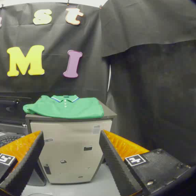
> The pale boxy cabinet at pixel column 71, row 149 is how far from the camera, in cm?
48.9 centimeters from the camera.
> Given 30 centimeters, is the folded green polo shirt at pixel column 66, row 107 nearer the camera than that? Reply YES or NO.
NO
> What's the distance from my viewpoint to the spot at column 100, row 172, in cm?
I'd estimate 68.7 centimeters.
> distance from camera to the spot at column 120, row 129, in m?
1.011 meters, roughly.
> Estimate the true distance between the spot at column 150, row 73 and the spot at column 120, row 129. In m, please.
roughly 0.629 meters
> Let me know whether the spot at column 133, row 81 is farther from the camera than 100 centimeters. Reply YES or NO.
NO
